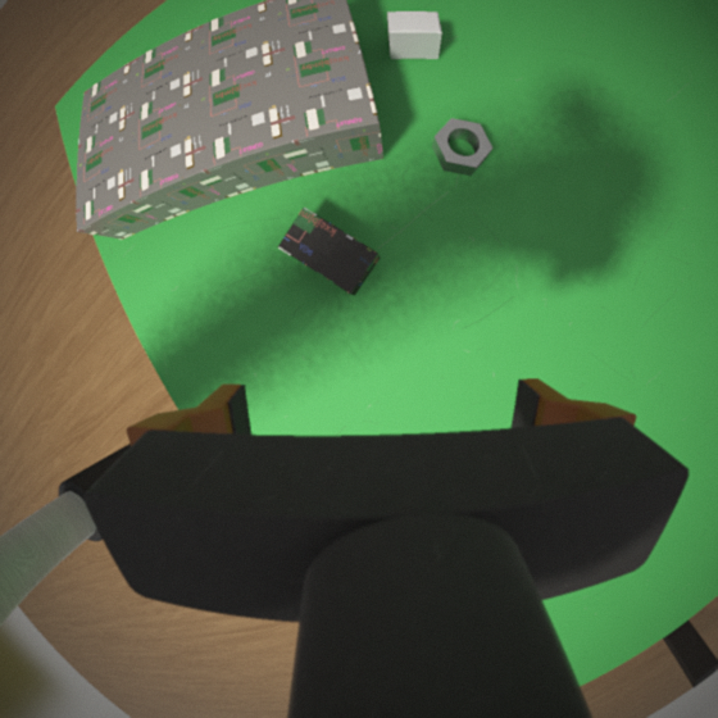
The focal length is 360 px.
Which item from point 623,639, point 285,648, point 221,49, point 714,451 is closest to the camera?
point 221,49

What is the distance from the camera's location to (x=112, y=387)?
1149 mm

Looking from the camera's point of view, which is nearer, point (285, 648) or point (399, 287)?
point (399, 287)

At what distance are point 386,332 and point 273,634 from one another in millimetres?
1668

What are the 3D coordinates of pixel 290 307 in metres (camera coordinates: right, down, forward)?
(-0.054, -0.041, 0.277)

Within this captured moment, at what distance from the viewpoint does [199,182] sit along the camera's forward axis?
0.221 m

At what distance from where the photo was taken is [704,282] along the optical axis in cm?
22.9

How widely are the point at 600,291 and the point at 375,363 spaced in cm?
19.9

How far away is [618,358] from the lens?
0.830 feet

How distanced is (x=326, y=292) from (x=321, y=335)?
0.033 meters

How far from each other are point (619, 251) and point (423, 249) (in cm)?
17.4

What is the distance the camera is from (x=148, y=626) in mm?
1402

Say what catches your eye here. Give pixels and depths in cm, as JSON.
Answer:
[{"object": "nut", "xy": [466, 135], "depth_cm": 23.1}, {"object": "box", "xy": [330, 251], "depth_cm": 24.0}, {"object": "block", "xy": [414, 35], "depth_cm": 19.8}]

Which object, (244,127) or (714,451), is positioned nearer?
(244,127)

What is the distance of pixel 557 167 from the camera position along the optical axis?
23.5 centimetres

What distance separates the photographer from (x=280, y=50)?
18.5 cm

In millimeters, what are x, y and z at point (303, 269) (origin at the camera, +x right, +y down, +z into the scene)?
(-43, -69, 271)

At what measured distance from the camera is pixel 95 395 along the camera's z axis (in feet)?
3.829
